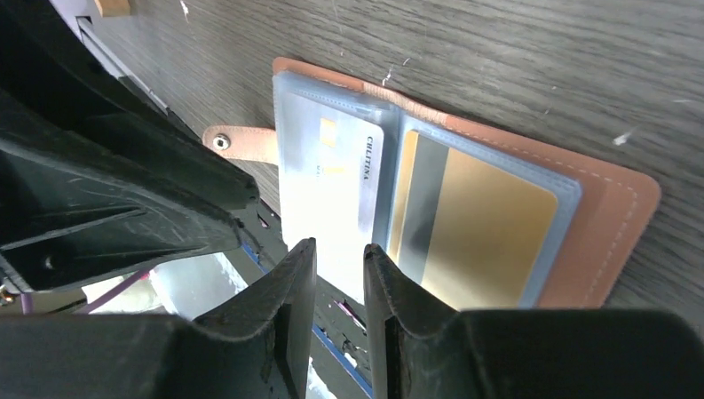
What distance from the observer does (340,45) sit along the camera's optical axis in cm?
15.5

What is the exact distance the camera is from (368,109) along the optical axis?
13.8 centimetres

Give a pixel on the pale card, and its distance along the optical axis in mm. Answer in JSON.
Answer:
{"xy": [326, 198], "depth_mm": 170}

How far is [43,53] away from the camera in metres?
0.135

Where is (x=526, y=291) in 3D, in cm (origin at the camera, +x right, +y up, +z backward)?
(5.2, -2.7, -11.5)

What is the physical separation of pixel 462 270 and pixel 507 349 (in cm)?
10.1

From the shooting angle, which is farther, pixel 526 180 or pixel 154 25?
pixel 154 25

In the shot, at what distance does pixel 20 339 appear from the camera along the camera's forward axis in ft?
0.104

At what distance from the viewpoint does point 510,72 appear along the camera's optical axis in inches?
4.21

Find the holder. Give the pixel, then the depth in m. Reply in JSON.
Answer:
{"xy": [613, 243], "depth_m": 0.098}

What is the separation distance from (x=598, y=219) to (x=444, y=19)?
0.072 m

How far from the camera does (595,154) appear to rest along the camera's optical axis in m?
0.097

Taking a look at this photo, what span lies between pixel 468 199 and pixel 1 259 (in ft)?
0.517

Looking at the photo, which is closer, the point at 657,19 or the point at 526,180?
the point at 657,19

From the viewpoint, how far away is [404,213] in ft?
0.466

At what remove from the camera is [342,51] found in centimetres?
15.5

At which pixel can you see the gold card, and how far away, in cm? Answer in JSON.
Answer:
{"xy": [480, 243], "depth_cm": 12.1}

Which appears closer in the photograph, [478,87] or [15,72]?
[478,87]

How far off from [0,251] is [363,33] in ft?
0.484

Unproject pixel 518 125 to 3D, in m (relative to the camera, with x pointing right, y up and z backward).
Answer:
(0.048, 0.021, -0.110)
